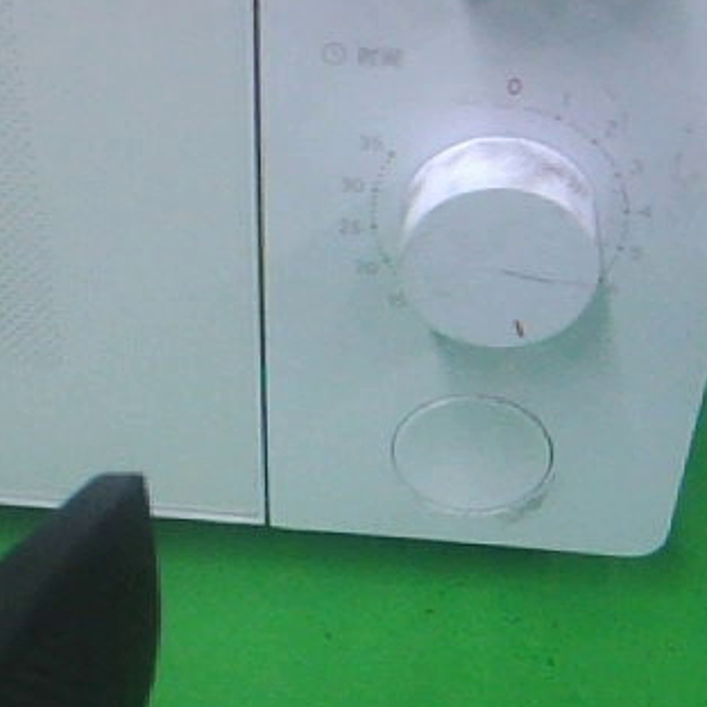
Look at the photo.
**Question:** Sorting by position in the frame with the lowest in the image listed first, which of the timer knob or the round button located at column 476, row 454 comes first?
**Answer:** The round button

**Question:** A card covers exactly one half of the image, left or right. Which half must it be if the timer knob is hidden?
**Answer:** Right

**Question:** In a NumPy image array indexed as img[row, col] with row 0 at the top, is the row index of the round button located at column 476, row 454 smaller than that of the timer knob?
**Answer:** No

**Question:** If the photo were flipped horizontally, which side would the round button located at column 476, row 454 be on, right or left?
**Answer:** Left

